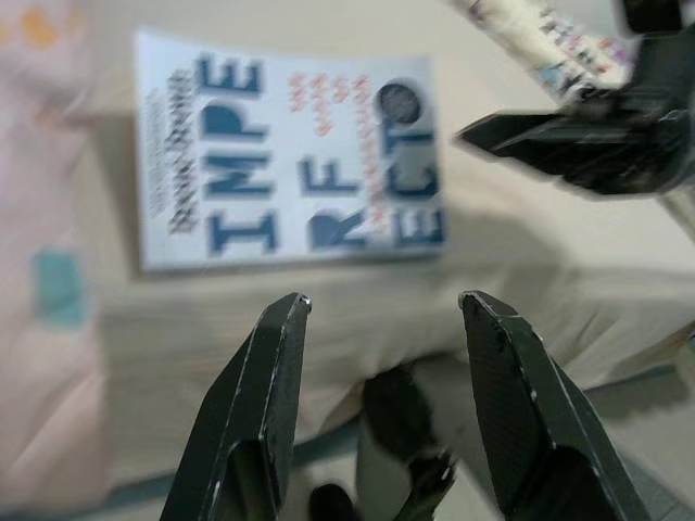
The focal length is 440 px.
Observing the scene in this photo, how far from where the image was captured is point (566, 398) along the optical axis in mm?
73

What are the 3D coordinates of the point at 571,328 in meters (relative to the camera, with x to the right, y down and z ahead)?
(0.203, 0.067, 0.424)

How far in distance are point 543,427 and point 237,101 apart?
0.911 feet

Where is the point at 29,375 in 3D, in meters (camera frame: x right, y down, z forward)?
(-0.107, 0.038, 0.144)

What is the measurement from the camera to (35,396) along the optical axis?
0.475ft

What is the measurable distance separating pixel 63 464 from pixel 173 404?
0.14 meters

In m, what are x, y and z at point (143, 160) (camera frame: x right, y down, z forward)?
(-0.123, -0.056, 0.256)

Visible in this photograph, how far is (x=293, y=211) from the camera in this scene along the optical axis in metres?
0.29

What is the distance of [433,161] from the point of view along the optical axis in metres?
0.34

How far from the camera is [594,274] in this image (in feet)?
1.33

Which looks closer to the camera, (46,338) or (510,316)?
(510,316)

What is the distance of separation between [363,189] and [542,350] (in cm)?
23.9

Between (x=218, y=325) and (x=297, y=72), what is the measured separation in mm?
184

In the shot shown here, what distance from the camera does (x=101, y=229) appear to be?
24.1cm

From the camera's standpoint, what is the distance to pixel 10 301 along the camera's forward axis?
142mm

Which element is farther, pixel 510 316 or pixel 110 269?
pixel 110 269

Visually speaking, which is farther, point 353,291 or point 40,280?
point 353,291

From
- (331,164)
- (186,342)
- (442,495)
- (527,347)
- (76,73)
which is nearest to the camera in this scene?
(527,347)

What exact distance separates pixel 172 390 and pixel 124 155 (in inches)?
5.78

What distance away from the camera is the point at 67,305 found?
0.16m

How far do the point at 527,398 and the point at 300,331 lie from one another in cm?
4.9

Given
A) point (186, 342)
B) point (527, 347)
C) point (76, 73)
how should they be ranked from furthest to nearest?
1. point (186, 342)
2. point (76, 73)
3. point (527, 347)

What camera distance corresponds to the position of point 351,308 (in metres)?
0.30
